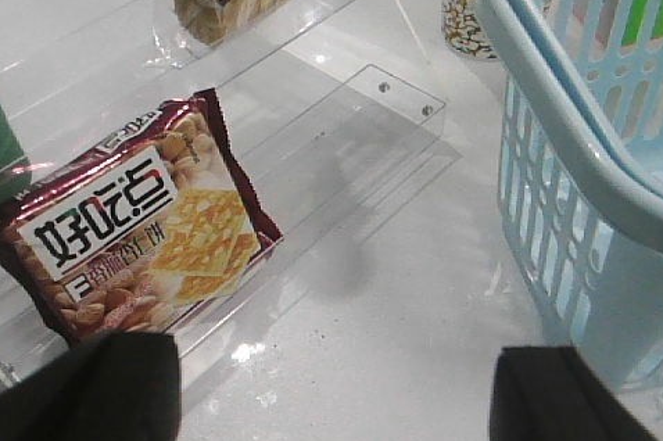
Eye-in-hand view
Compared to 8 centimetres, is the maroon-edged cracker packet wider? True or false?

true

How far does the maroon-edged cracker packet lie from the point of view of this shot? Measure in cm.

about 37.4 centimetres

